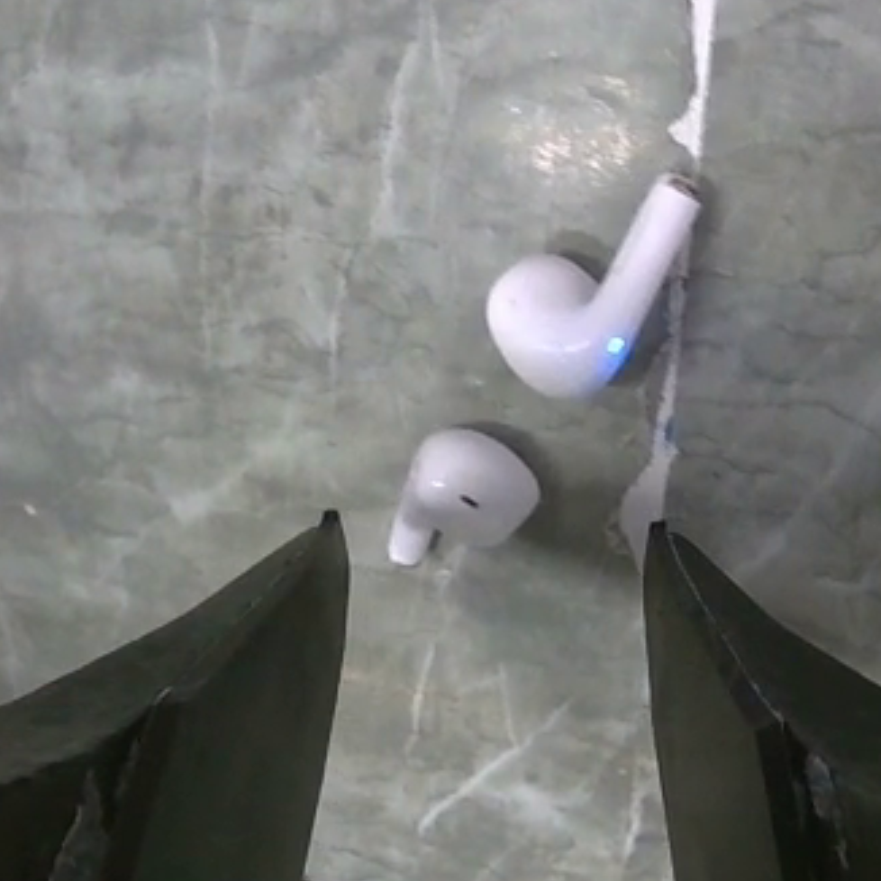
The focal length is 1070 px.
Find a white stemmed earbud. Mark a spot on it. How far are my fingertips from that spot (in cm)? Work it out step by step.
Where the fingertips would meet: at (492, 551), depth ≈ 14.9 cm
White stemmed earbud: at (471, 490), depth ≈ 14.8 cm
Ahead = object depth − fingertip depth = 14.8 − 14.9 = -0.1 cm
Right of the fingertips ≈ -0.3 cm
Down from the fingertips ≈ -0.8 cm
Distance = √(ahead² + right² + down²) = √((-0.1)² + (-0.3)² + (-0.8)²) = 0.9 cm
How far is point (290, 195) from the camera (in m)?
0.150
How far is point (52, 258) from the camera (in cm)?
17.4
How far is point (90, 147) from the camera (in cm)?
16.0
